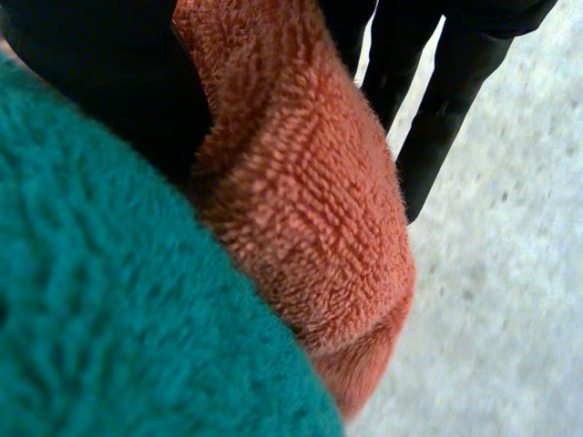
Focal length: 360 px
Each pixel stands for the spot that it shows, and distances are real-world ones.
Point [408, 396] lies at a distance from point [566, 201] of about 324 mm.
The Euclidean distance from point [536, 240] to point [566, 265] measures 44 mm.
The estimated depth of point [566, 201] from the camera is 465 mm.
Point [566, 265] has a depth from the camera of 447 mm.
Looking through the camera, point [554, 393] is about 416 mm away.
